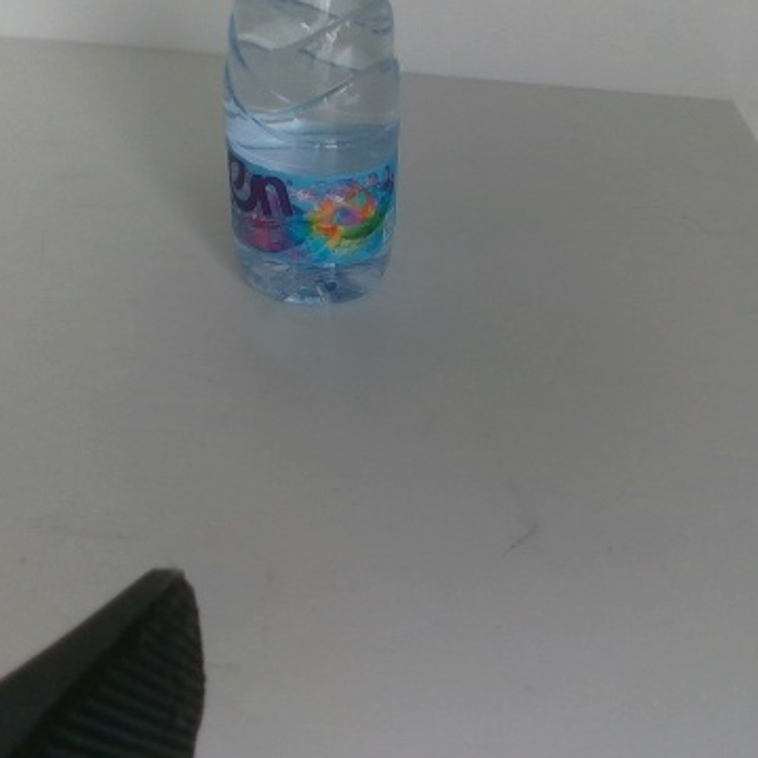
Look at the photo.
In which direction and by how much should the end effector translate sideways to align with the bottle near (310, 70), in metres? Left by 0.052 metres
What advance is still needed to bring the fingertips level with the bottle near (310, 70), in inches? Approx. 9.5 inches
